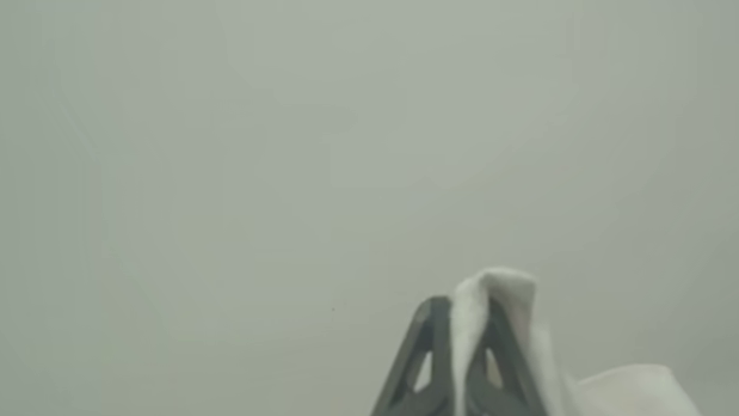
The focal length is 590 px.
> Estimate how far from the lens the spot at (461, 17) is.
74.1 cm
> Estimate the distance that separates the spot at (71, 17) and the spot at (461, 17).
43.6 cm
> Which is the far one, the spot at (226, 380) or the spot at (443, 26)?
the spot at (443, 26)
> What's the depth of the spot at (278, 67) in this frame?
69.3 cm
